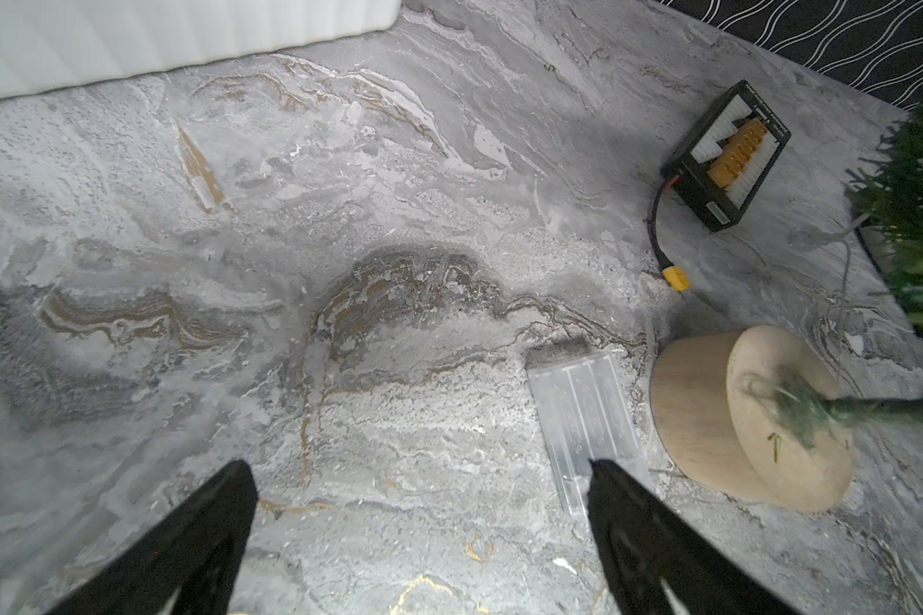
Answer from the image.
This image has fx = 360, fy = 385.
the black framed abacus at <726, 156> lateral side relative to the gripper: right
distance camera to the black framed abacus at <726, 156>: 11.6 inches
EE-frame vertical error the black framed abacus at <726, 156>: up 1.6 inches
